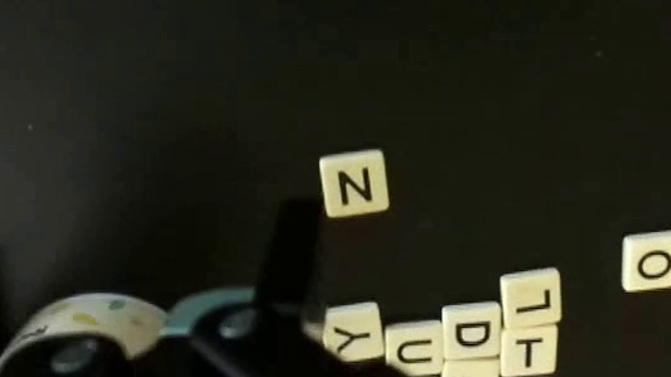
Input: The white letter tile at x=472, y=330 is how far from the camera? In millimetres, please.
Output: Approximately 300 mm.
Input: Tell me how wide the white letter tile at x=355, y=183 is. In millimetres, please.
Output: Approximately 19 mm.
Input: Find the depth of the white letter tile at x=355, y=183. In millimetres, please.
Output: Approximately 278 mm.
